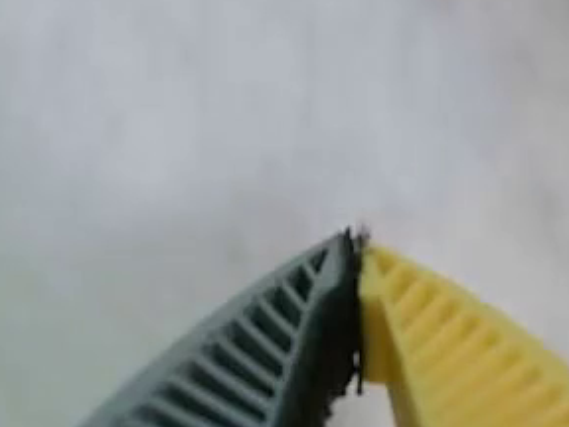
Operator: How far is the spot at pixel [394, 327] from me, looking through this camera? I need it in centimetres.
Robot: 11.7 cm.
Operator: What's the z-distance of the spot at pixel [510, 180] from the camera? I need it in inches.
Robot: 5.7 in.
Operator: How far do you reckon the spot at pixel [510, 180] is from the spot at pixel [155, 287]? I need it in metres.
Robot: 0.062 m.
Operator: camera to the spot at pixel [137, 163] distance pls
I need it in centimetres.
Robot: 15.9 cm.
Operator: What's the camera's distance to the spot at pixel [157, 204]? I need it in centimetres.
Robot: 15.7 cm.
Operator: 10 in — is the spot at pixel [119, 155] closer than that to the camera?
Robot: Yep.
